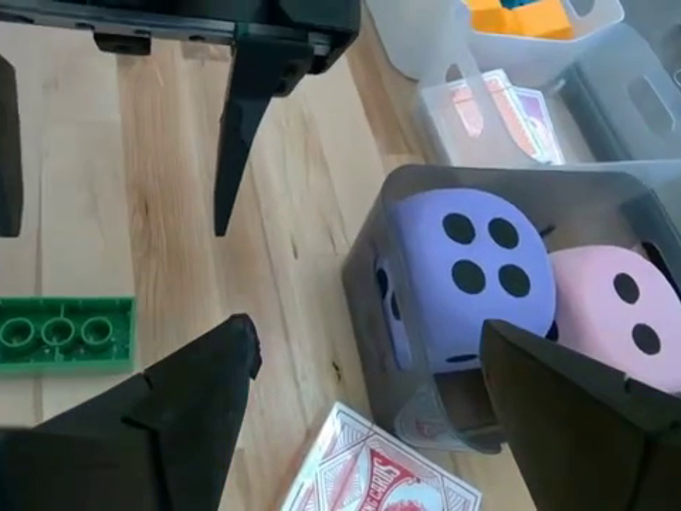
(1) depth of the point at <206, 29>
Report lengths in millimetres. Answer in JSON.
Solution: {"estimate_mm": 176}
(2) Distance from camera to the point at <630, 372>: does it exceed 400 mm? Answer in JSON.
Solution: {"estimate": false}
(3) Ranking the point at <630, 121> and the point at <380, 257> by distance from the camera, which comes out farther? Answer in JSON.
Solution: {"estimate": "point at <630, 121>"}
(4) Compute the depth of the point at <512, 348> in camera coordinates. Report lengths in millimetres. Answer in JSON.
Solution: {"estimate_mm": 91}
(5) So how far away from us is the point at <434, 395> in this picture? Report lengths in millimetres. Answer in JSON.
Solution: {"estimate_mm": 185}
